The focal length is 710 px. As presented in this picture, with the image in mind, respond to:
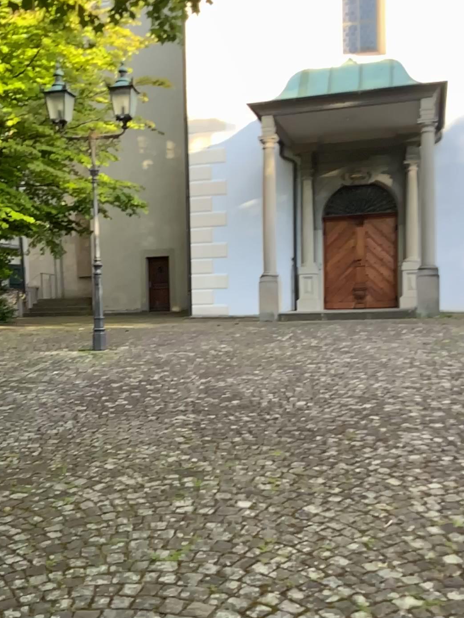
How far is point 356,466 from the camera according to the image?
402 centimetres

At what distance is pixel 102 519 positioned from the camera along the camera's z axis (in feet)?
10.9

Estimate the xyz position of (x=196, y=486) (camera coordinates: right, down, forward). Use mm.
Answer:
(-193, 966, 3798)

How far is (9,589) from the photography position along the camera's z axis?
2.62 m

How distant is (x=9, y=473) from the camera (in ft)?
13.6

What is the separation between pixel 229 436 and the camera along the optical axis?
193 inches

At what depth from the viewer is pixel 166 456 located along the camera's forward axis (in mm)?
4422

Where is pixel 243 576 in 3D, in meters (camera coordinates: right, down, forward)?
(0.04, 1.03, 2.67)

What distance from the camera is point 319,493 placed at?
360cm

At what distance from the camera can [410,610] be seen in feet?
7.82

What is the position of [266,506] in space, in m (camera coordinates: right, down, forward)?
(0.17, 0.97, 3.44)

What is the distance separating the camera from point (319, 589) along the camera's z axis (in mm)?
2532
